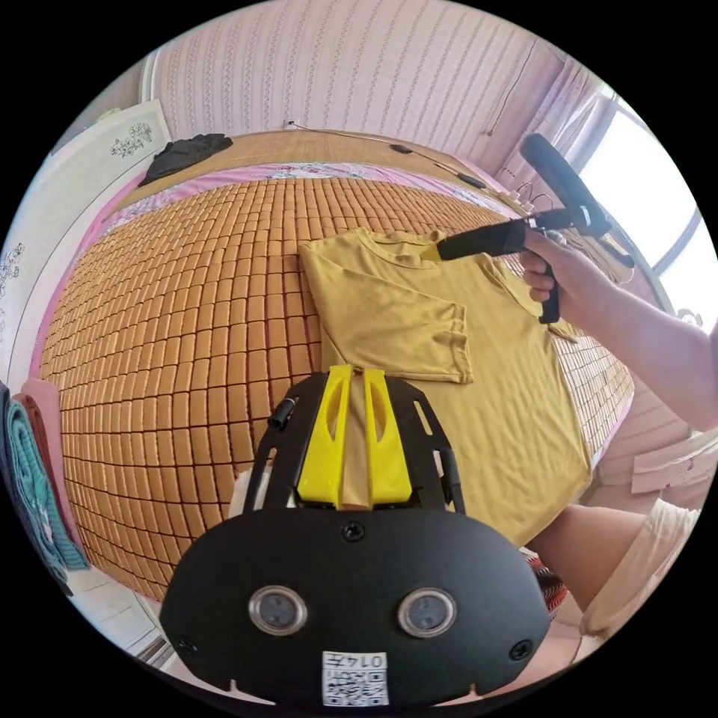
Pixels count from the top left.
Prompt: What's the distance to point <224, 315> from the camera position in cm? Answer in JSON.
Response: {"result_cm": 25}

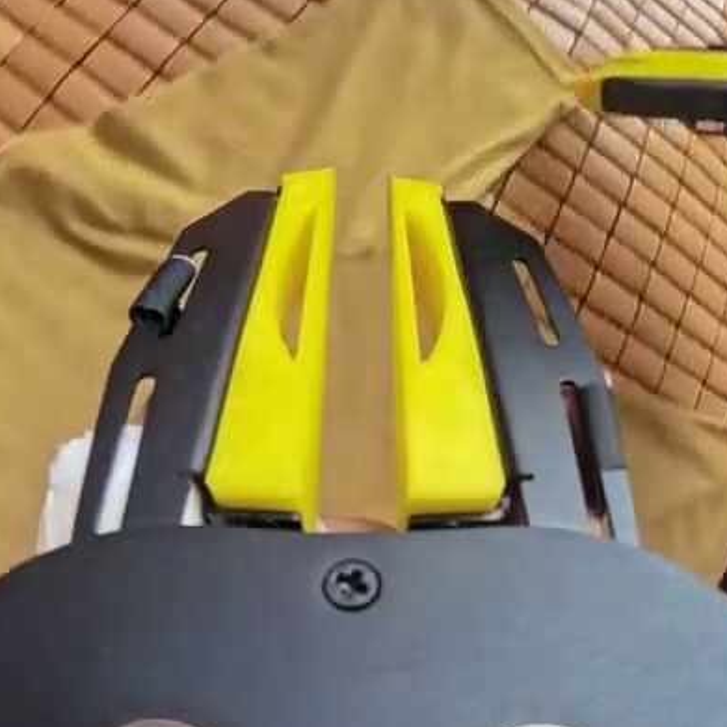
Prompt: What's the distance to point <222, 93> from the camera position in cm? Answer in JSON.
Response: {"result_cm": 28}

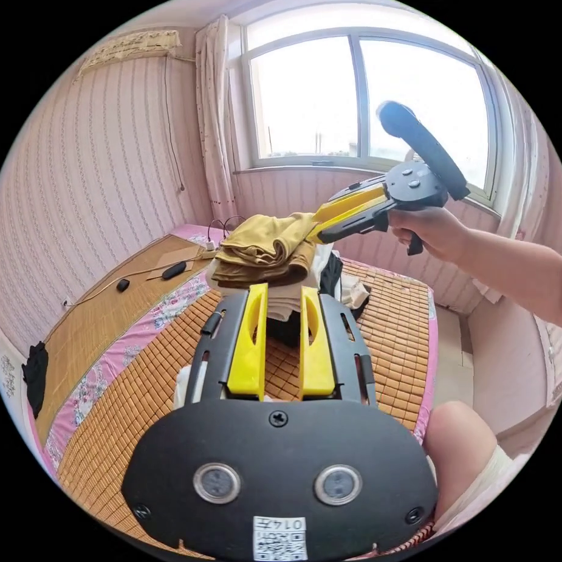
Prompt: What's the distance to point <222, 179> from the camera position in cm? Answer in JSON.
Response: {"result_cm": 148}

